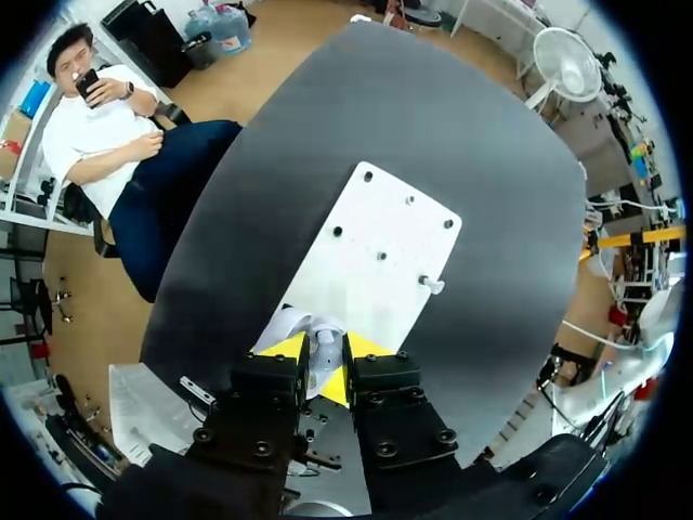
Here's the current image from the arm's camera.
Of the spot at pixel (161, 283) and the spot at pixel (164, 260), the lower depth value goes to the spot at pixel (161, 283).
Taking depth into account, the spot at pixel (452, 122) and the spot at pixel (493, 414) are 50.6 centimetres apart.
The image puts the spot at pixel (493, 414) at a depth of 25.5 centimetres.
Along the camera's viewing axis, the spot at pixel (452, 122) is 28.9 centimetres out.
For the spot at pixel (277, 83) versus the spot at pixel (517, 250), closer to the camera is the spot at pixel (517, 250).
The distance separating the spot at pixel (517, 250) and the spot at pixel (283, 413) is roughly 37.2 centimetres.
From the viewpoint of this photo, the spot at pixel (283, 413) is 6.6 centimetres away.
